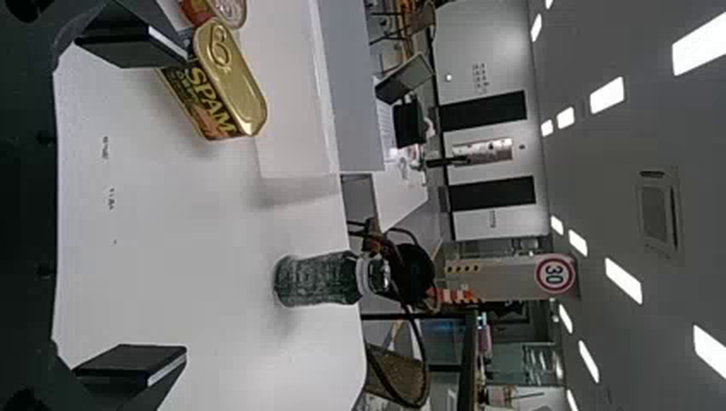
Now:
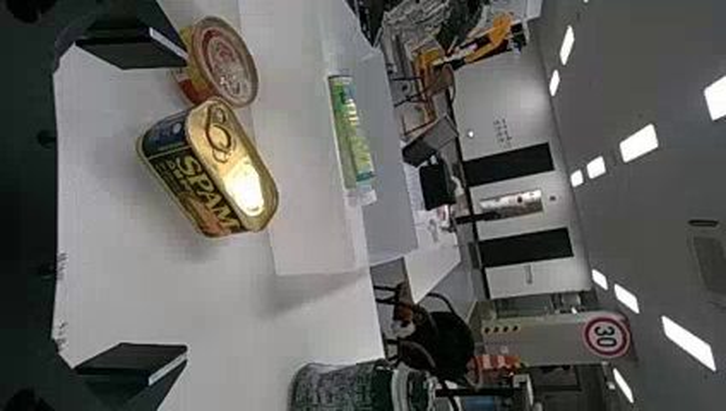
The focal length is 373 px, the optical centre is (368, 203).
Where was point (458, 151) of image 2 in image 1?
[435, 95]
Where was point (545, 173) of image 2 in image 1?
[517, 122]
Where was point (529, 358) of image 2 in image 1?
[486, 294]
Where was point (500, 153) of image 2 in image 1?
[477, 99]
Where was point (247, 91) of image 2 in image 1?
[238, 15]
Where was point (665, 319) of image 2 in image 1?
[607, 260]
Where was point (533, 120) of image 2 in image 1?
[511, 66]
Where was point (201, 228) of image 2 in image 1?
[203, 132]
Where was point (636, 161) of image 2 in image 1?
[602, 113]
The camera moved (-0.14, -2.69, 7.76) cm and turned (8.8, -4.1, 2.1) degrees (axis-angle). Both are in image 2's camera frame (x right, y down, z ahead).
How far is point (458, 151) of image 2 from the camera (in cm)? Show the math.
In image 1: (435, 95)
Lens distortion: small
Corrected for the turn = (435, 95) rotated by (-8.8, 4.1, -2.1) degrees = (457, 151)
Shift in x = 457 - 458 = -1 px, too small to triangulate
Estimated depth ≈ 754.0 cm
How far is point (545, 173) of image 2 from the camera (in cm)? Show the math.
In image 1: (517, 122)
Lens distortion: small
Corrected for the turn = (517, 122) rotated by (-8.8, 4.1, -2.1) degrees = (543, 173)
Shift in x = 543 - 545 = -2 px, too small to triangulate
Estimated depth ≈ 701.6 cm
